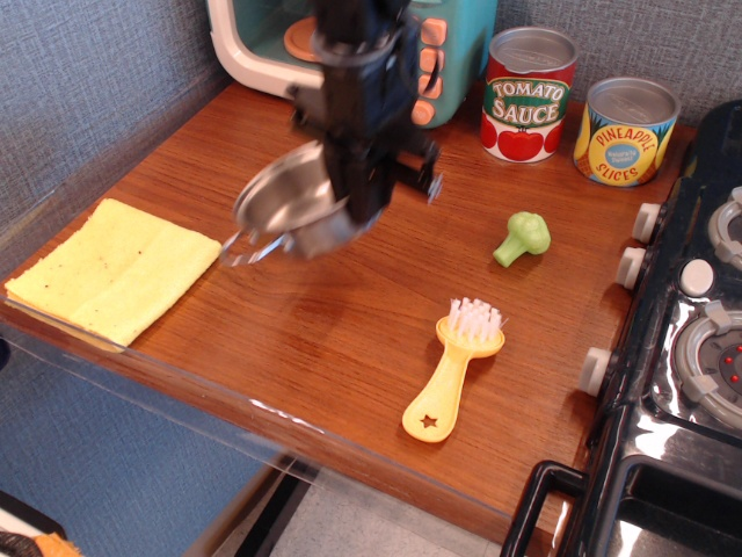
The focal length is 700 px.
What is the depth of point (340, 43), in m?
0.327
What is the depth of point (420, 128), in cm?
35.8
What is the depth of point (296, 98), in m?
0.385
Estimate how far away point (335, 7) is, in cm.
31.4
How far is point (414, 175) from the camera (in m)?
0.361
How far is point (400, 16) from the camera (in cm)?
32.5
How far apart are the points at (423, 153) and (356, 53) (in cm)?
5.7
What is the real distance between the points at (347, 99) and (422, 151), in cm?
4.6
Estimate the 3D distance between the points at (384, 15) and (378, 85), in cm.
3.5
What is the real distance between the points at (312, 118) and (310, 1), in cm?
7.9
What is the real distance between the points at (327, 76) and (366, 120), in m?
0.029
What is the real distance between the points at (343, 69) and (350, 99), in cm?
1.6
